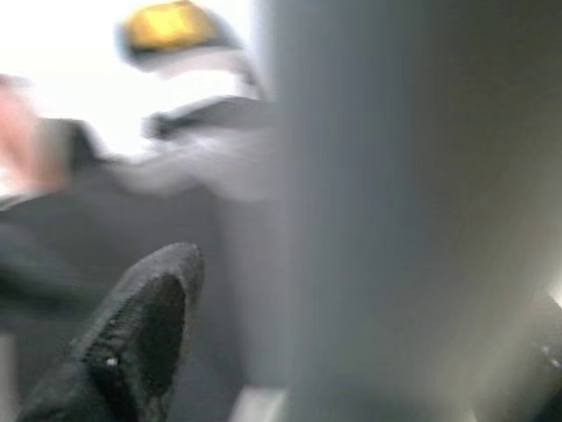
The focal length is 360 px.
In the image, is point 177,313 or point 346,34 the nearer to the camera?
point 346,34

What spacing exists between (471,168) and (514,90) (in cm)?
1.0

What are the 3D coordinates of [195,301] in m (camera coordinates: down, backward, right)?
(0.023, -0.084, -0.020)

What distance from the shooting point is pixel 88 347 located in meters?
0.060

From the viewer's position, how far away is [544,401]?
62 mm

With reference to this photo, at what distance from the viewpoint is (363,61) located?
0.042m

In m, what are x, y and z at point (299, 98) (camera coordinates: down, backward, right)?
(-0.013, -0.044, 0.002)

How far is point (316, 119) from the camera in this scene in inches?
1.77

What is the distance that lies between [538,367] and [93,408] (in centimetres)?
7.7

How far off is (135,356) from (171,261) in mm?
25

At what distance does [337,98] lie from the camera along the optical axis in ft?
0.144

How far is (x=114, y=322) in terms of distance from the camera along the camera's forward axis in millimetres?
61

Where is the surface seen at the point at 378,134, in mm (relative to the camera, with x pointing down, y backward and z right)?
(-9, -46, 13)

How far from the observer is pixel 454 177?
0.157 feet

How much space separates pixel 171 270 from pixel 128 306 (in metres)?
0.013

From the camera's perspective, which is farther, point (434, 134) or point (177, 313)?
point (177, 313)

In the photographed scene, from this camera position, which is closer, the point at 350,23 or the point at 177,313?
the point at 350,23

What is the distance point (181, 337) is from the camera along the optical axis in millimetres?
78

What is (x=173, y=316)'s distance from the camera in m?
0.074
